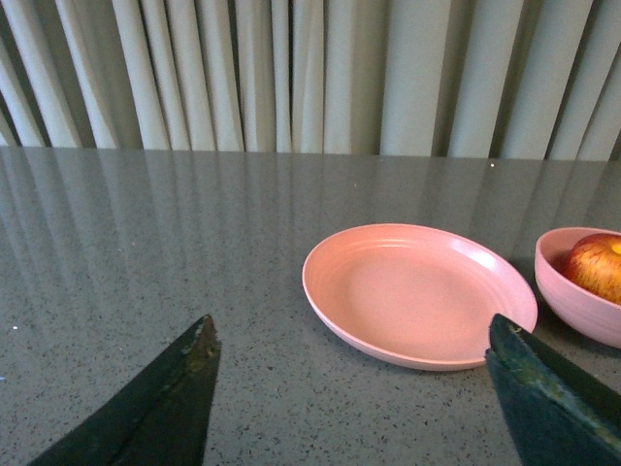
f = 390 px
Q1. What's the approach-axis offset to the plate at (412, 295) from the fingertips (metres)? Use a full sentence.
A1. The along-axis distance from the fingertips to the plate at (412, 295) works out to 0.201 metres.

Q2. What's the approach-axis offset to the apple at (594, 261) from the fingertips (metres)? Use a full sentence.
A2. The along-axis distance from the fingertips to the apple at (594, 261) works out to 0.184 metres.

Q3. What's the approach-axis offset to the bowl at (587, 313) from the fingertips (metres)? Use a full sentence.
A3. The along-axis distance from the fingertips to the bowl at (587, 313) works out to 0.136 metres.

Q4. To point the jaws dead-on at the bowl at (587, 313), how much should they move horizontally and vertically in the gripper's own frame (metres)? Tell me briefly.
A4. It's 0.192 metres right and 0.116 metres down.

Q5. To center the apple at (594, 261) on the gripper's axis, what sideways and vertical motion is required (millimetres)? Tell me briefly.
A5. Shift 224 millimetres right and 104 millimetres down.

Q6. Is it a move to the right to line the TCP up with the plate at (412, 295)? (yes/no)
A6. Yes

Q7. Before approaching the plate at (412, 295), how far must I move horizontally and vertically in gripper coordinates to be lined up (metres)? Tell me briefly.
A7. It's 0.085 metres right and 0.151 metres down.

